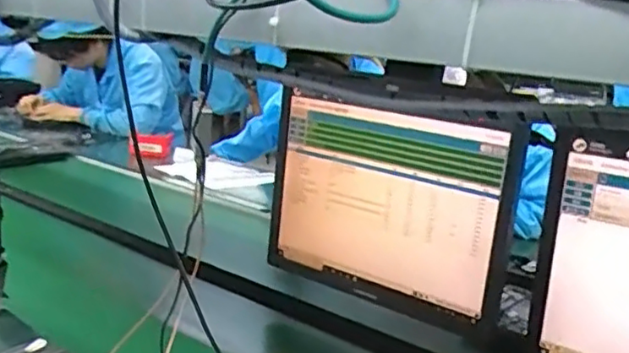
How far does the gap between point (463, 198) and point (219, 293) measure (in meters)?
0.381

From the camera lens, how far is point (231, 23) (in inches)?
20.70

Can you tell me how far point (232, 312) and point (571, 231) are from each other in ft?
1.556

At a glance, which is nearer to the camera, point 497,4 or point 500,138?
point 497,4

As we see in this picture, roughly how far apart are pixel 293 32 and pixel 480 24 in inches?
6.79

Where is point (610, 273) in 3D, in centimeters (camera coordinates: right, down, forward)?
(31.7, 10.4, 68.6)

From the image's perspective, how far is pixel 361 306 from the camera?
0.901 m

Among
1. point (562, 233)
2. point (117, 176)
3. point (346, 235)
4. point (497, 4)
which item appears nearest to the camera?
point (497, 4)

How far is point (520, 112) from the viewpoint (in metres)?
0.457

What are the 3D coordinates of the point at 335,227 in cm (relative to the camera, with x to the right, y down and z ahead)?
(2.9, 7.2, 89.6)

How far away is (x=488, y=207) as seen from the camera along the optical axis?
756 mm

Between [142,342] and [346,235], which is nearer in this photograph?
[142,342]

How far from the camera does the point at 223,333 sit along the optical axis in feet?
2.962

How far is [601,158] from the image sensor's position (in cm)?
65.8

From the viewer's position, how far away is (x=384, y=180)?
84.9cm

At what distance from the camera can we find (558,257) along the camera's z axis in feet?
2.295

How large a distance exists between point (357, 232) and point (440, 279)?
135 mm

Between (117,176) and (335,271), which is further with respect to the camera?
(117,176)

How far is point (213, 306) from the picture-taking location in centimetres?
91.1

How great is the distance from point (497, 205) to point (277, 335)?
376 millimetres

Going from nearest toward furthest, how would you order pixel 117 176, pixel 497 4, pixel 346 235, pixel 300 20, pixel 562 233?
pixel 497 4
pixel 300 20
pixel 562 233
pixel 346 235
pixel 117 176

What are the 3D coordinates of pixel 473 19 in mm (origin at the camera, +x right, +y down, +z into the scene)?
(104, -103, 417)

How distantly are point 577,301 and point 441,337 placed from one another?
224mm
